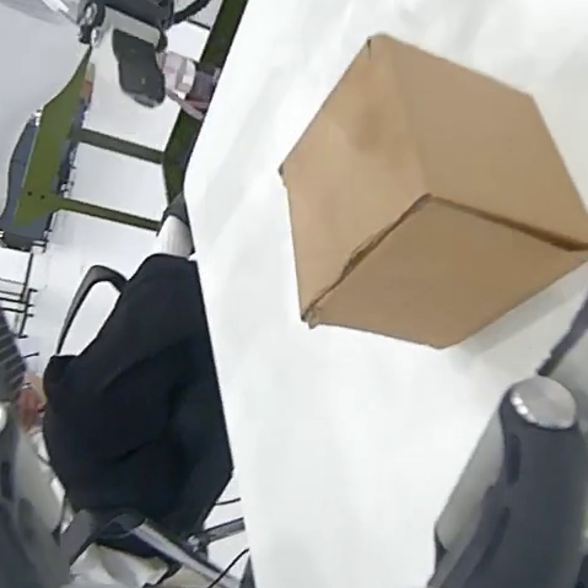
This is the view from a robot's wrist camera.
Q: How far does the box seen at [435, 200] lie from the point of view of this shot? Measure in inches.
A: 7.0 inches
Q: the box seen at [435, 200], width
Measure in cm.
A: 11.3 centimeters
